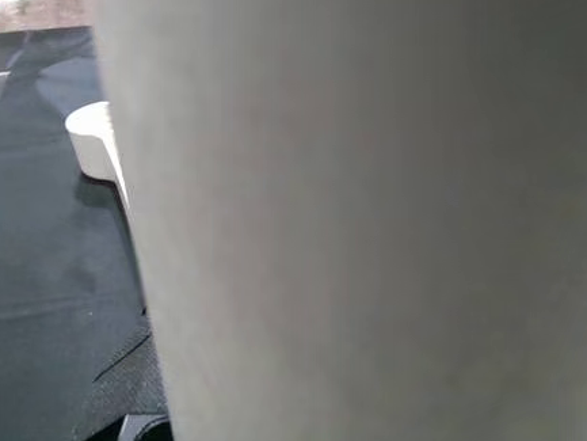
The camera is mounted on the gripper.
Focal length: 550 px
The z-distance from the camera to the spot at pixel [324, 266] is 1.7 in.
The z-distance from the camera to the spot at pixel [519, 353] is 1.9 in.
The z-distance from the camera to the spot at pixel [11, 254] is 12.2 in.
